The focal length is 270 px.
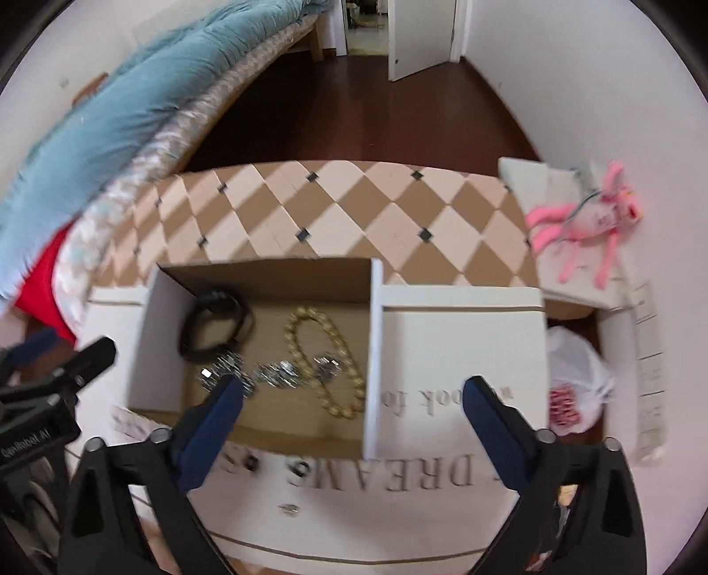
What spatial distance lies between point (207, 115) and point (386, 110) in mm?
924

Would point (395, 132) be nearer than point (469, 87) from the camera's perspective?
Yes

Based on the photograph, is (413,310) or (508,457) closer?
(508,457)

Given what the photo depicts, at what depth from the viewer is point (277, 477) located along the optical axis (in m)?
0.185

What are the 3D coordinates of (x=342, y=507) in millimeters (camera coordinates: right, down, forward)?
(-7, 166, 174)

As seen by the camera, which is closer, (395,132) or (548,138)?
(548,138)

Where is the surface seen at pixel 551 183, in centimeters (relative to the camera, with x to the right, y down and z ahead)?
(57.4, -33.8, 57.4)

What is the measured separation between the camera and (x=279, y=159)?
97.9 cm

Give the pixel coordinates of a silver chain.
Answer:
[275, 374]

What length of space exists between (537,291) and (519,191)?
0.526 m

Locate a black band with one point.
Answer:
(217, 327)

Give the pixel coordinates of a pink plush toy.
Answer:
(589, 221)

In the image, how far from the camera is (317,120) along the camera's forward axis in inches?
42.41

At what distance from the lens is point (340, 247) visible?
0.260m

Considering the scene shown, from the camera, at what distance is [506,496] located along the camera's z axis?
16.3 centimetres

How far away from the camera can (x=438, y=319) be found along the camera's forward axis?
228mm

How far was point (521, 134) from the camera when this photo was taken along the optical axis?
0.916 metres

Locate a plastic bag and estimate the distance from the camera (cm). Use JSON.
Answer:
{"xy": [575, 381], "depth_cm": 44.4}

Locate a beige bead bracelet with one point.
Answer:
(328, 354)

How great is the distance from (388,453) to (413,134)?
1.191 m

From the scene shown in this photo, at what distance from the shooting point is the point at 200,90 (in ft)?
1.419

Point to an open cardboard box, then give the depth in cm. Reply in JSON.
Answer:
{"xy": [374, 354], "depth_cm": 14.8}

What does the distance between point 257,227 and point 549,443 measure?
0.299 m
